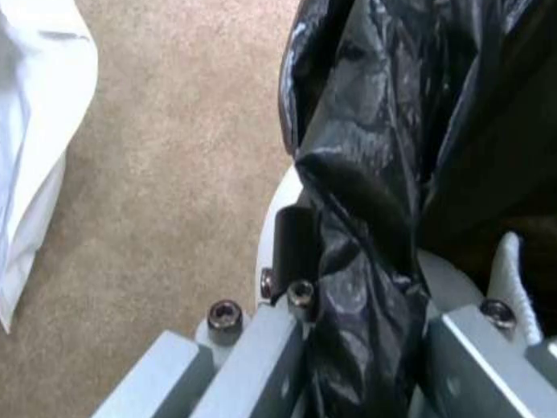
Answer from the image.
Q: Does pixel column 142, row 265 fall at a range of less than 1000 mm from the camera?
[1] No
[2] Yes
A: 2
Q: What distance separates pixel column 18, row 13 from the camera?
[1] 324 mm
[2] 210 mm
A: 1
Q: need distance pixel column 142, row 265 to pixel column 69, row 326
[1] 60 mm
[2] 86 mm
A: 2
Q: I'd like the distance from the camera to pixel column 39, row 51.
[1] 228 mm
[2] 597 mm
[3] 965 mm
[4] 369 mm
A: 4
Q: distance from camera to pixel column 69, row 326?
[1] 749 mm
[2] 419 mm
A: 2
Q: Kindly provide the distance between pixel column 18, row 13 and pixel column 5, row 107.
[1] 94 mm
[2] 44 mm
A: 1
